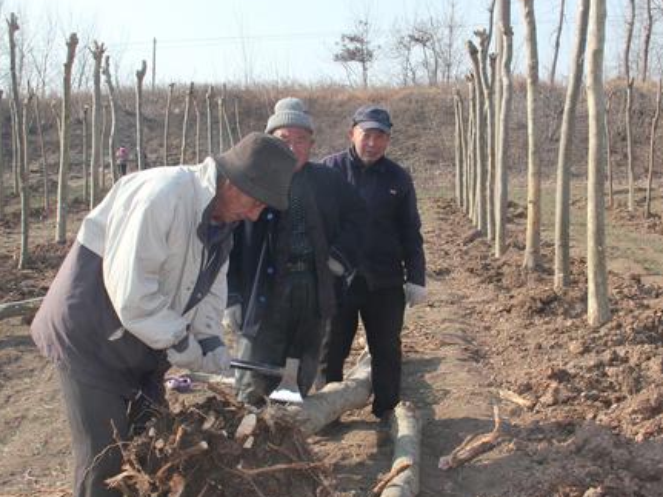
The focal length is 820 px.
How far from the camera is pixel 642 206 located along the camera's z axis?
1916cm

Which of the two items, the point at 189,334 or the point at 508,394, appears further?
the point at 508,394

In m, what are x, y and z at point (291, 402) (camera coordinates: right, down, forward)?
(-0.21, 0.81, 4.27)

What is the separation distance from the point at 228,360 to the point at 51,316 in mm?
675

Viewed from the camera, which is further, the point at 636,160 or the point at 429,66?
the point at 429,66

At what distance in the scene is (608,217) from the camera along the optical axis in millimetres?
17496

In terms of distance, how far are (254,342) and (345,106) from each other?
3236 cm

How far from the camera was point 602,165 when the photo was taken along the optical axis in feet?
21.1

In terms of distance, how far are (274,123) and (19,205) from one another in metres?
18.2

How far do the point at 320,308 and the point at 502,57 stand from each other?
8.35m

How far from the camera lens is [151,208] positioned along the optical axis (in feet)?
8.74

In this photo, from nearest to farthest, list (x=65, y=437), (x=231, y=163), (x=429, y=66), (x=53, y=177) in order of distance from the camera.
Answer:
1. (x=231, y=163)
2. (x=65, y=437)
3. (x=53, y=177)
4. (x=429, y=66)

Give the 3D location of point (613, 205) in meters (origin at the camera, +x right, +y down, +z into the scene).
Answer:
(6.36, -0.97, 18.44)

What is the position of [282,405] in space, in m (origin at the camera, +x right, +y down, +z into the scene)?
(-0.26, 0.82, 4.28)

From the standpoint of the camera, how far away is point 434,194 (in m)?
27.3

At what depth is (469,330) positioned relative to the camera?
7.31m

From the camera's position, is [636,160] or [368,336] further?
[636,160]

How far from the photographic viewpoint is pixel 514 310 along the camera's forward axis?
7.57m

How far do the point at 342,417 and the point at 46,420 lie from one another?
6.33 ft

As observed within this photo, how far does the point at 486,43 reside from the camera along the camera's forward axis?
48.5 ft

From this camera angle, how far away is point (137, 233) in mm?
2646

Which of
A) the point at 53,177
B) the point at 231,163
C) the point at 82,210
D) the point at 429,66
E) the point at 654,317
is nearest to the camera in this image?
the point at 231,163

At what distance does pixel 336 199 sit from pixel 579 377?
203cm
